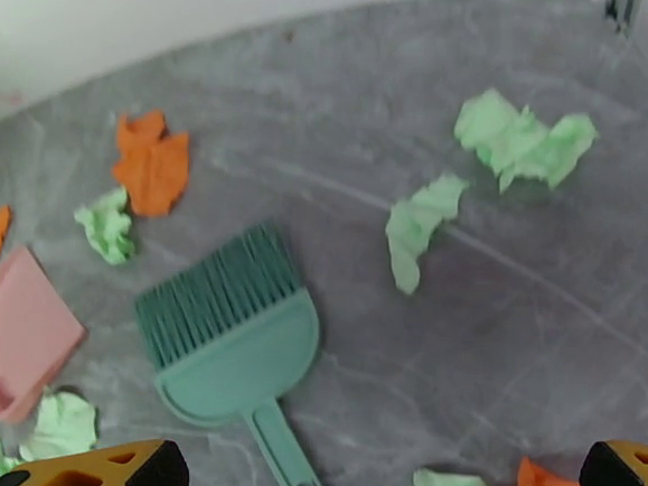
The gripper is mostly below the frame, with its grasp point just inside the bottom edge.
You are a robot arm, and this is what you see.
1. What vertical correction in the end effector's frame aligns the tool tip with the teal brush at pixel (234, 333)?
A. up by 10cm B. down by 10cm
B. down by 10cm
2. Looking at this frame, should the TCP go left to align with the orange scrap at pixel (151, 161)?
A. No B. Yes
B. Yes
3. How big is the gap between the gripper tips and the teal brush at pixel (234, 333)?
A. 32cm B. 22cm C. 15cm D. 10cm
B. 22cm
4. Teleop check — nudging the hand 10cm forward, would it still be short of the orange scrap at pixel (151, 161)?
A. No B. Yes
B. Yes
